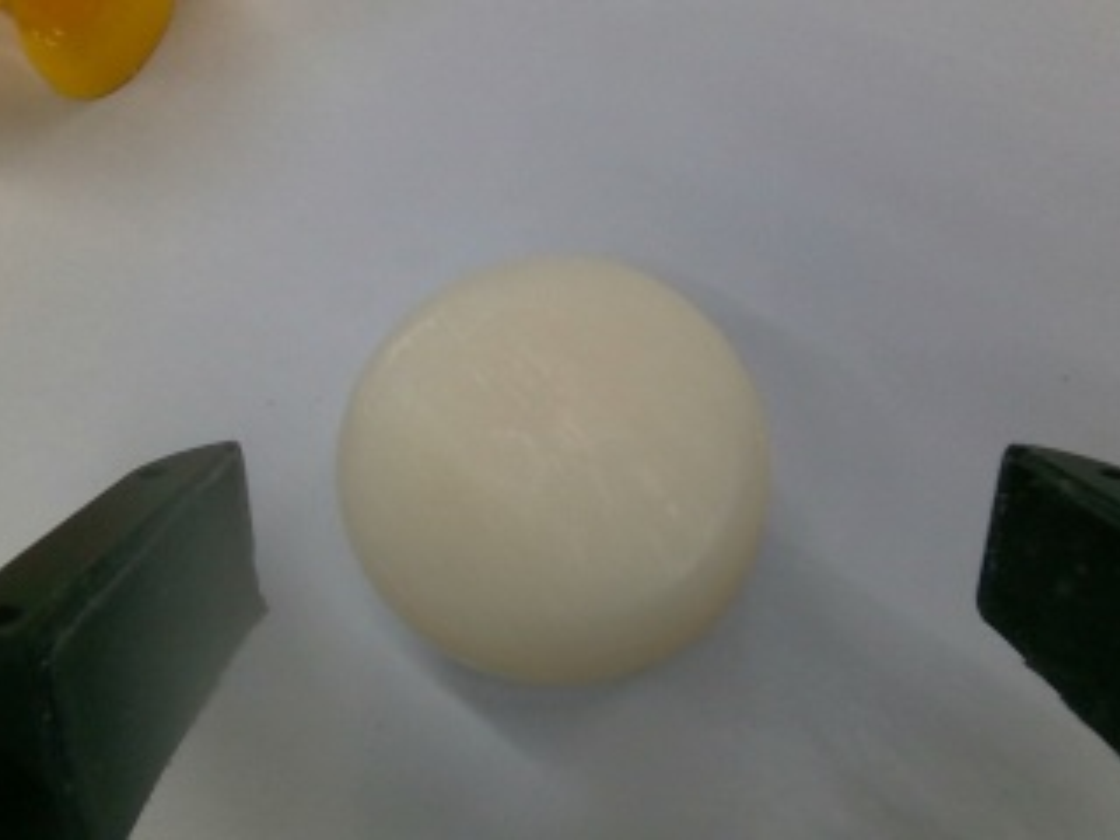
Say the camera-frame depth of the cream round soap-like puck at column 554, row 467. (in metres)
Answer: 0.108 m.
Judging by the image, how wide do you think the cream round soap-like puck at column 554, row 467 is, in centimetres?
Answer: 6.3 cm.
